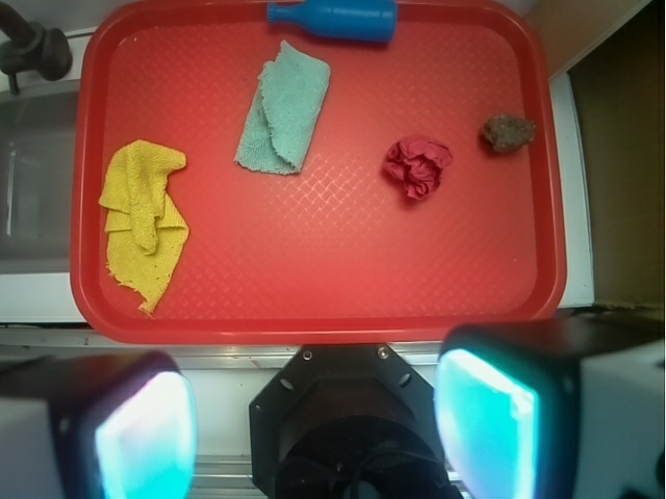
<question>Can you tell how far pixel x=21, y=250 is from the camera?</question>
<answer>287 mm</answer>
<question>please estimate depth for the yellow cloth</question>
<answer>263 mm</answer>
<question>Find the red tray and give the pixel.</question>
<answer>x=333, y=301</answer>
